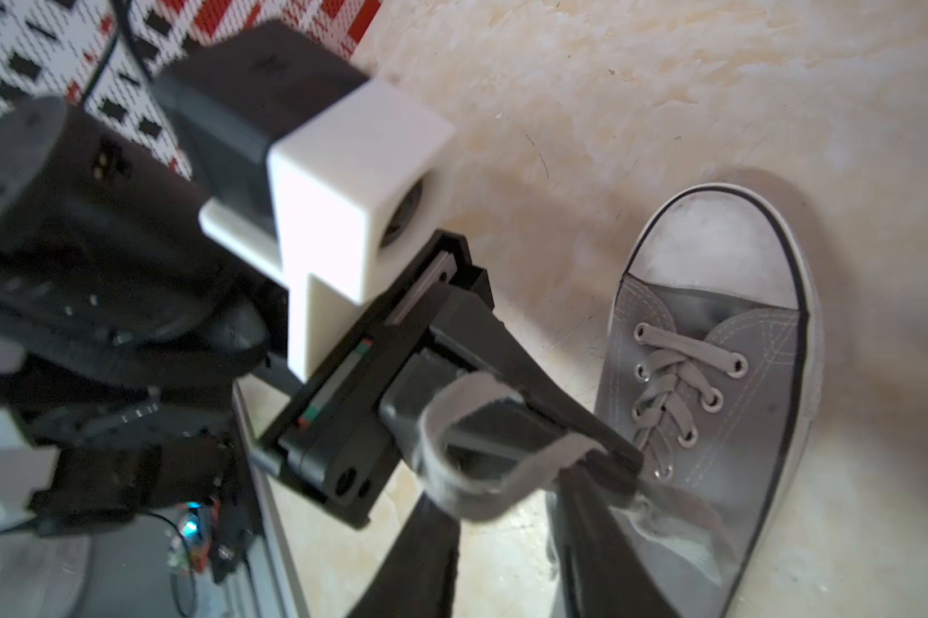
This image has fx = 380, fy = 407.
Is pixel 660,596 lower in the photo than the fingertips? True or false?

True.

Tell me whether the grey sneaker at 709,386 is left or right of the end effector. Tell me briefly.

Right.

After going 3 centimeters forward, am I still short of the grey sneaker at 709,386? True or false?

true

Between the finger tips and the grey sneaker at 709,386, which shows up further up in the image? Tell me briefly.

The grey sneaker at 709,386 is further up in the image.

